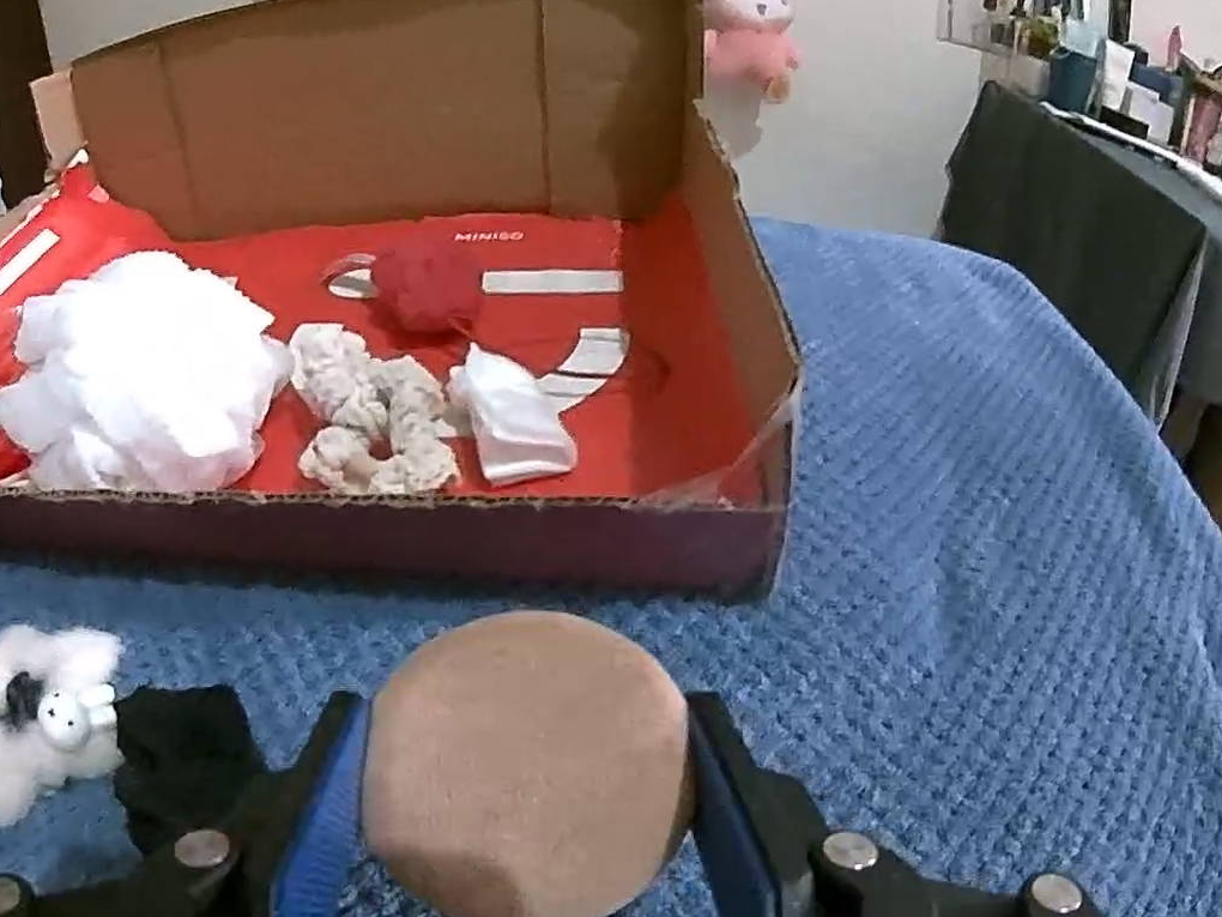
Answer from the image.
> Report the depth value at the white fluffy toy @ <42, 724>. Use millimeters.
148 millimeters
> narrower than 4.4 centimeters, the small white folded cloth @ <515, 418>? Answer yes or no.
yes
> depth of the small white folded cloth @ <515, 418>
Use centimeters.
21.4 centimeters
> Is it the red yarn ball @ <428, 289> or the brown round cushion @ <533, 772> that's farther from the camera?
the red yarn ball
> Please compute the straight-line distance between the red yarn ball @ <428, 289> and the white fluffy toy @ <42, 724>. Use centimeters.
20.0 centimeters
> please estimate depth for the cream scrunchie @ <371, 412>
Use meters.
0.214 meters
